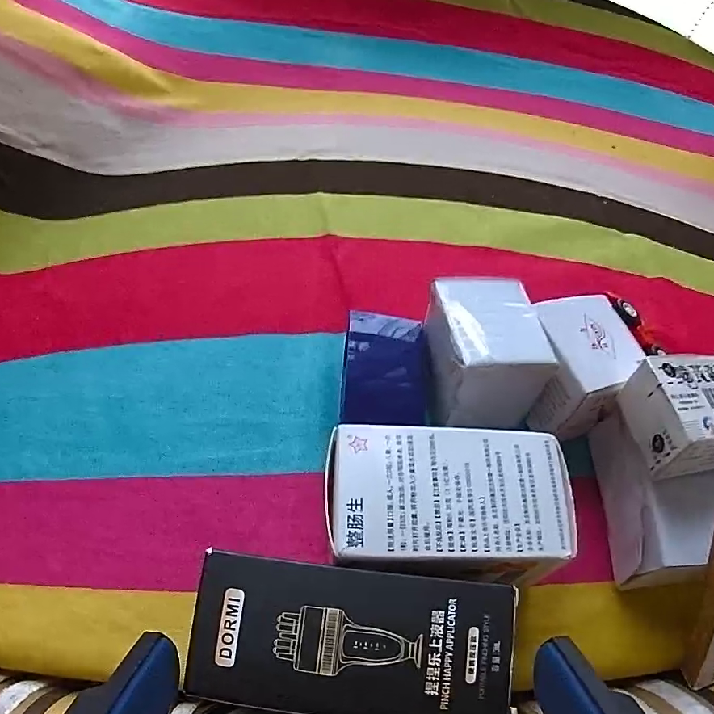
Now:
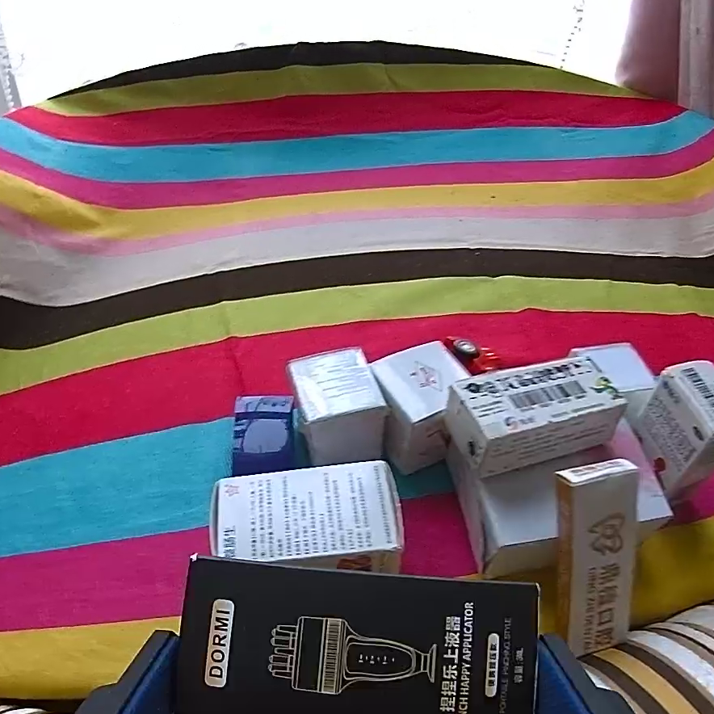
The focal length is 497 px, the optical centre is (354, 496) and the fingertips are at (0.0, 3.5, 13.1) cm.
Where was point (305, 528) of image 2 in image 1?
[461, 515]
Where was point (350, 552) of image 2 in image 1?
[517, 555]
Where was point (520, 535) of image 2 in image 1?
[683, 556]
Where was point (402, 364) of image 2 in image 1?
[568, 316]
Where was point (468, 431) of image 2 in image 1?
[658, 421]
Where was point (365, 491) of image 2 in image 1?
[535, 473]
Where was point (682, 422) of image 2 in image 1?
out of view
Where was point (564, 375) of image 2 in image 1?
out of view
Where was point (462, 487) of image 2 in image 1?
[612, 479]
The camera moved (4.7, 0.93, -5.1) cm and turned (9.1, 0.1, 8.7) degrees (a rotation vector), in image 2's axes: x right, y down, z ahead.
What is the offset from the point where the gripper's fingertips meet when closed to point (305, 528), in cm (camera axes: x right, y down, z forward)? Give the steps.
Same point in image 1: (461, 515)
Lens distortion: small
Without the rotation = (461, 515) rotated by (-9.1, -0.1, -8.7) degrees = (470, 578)
Parallax in x = 470 - 305 = 165 px
Pixels from centre = 470 - 354 = 116 px
Depth = (focal length * move right - pixels from centre * move ahead) / parallax = (497 * 4.7 - 116 * (-5.1)) / 165 = (2335.9 - (-591.6)) / 165 = 2927.5 / 165 = 17.7 cm
Right of the camera = (x - centre x) * depth / focal length = (305 - 354) * 17.7 / 497 = -1.7 cm
Down from the camera = (y - centre y) * depth / focal length = (528 - 496) * 17.7 / 497 = 1.1 cm
Offset = (right, down, depth) - fingertips = (-1.7, 1.1, 17.7) - (0.0, 3.5, 13.1) = (-1.7, -2.4, 4.6) cm
Would the fingertips close on that exact spot? no
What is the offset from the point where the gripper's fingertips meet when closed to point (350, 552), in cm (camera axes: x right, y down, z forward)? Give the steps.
Same point in image 1: (517, 555)
Lens distortion: small
Without the rotation = (517, 555) rotated by (-9.1, -0.1, -8.7) degrees = (534, 610)
Parallax in x = 534 - 350 = 184 px
Pixels from centre = 534 - 354 = 180 px
Depth = (focal length * move right - pixels from centre * move ahead) / parallax = (497 * 4.7 - 180 * (-5.1)) / 184 = (2335.9 - (-918)) / 184 = 3253.9 / 184 = 17.7 cm
Right of the camera = (x - centre x) * depth / focal length = (350 - 354) * 17.7 / 497 = -0.1 cm
Down from the camera = (y - centre y) * depth / focal length = (552 - 496) * 17.7 / 497 = 2.0 cm
Offset = (right, down, depth) - fingertips = (-0.1, 2.0, 17.7) - (0.0, 3.5, 13.1) = (-0.1, -1.5, 4.6) cm
Would the fingertips close on that exact spot? no
